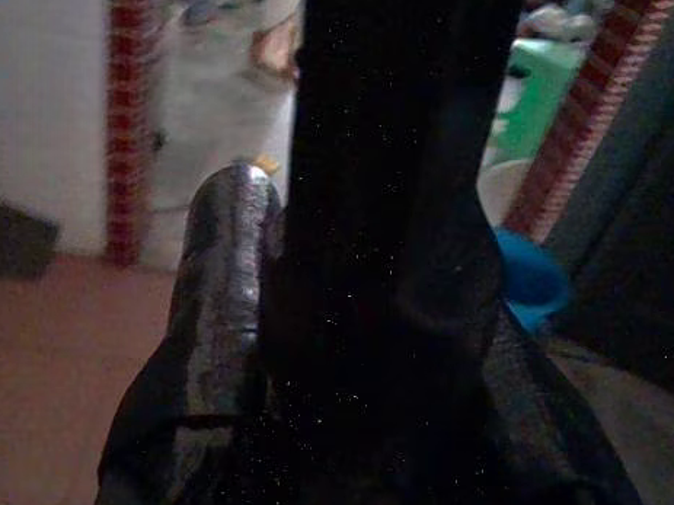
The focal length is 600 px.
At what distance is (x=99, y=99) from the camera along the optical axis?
0.986m

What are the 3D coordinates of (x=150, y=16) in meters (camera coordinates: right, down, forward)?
(-0.308, -0.390, 0.948)

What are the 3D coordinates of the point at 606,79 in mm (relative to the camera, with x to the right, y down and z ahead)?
(493, -319, 1114)

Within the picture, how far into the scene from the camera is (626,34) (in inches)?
42.52

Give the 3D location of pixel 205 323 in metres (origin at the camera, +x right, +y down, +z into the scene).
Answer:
(-0.015, 0.008, 0.065)

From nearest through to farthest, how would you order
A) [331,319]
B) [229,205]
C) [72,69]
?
[331,319] < [229,205] < [72,69]

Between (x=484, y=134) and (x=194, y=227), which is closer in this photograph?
(x=484, y=134)

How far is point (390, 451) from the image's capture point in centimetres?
6.2

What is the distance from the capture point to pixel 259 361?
6.3 centimetres

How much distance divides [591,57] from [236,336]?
1.277 metres

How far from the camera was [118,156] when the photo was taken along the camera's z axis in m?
1.041

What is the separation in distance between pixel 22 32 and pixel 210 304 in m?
1.053

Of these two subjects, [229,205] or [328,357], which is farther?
[229,205]

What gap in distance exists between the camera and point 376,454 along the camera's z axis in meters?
0.062

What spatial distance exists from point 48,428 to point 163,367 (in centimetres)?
93.3

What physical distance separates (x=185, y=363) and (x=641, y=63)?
119.4 centimetres

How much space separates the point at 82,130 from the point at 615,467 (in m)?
1.092

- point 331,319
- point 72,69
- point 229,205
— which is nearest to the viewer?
point 331,319

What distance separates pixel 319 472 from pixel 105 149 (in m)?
1.073

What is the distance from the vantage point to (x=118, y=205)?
1.092m

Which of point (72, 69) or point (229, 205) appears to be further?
point (72, 69)

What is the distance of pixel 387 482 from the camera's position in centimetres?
6.6

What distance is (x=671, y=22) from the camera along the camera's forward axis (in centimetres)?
103.4
